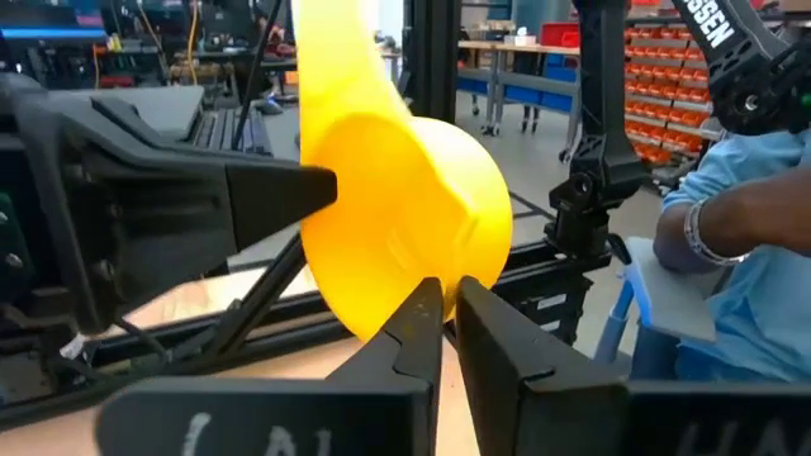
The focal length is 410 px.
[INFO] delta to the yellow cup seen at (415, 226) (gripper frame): left 1 centimetre, up 1 centimetre, forward 2 centimetres
